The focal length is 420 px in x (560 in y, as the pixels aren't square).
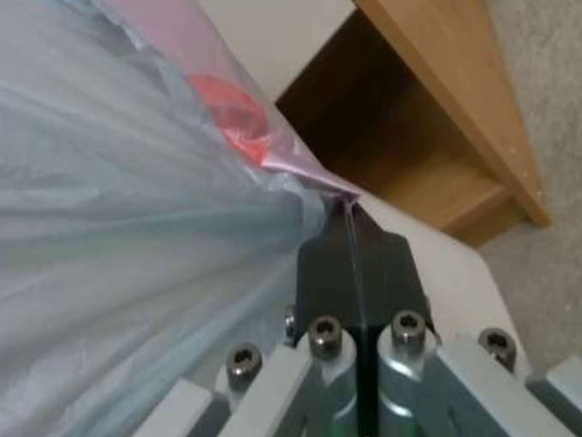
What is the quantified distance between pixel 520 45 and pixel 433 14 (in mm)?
245

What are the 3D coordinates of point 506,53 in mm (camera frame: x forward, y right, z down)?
(562, 303, -173)

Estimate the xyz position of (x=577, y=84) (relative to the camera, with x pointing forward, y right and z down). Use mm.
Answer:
(464, 335, -118)

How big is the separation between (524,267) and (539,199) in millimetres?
57

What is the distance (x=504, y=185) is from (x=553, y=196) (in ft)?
0.273

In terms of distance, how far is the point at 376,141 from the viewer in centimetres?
59.9

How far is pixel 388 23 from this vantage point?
303 mm

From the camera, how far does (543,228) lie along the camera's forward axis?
43.9 cm

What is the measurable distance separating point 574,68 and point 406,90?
20.7 cm

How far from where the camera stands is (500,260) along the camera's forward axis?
465 millimetres

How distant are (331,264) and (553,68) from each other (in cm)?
51.5

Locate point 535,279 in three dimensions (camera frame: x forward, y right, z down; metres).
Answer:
(0.429, 0.257, 0.049)

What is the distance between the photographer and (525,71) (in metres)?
0.528

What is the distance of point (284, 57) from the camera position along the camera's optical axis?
0.336 metres

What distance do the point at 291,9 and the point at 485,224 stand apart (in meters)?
0.302

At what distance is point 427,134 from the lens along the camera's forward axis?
52.1cm

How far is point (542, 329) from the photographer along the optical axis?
0.406 metres

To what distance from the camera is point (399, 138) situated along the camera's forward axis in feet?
1.842
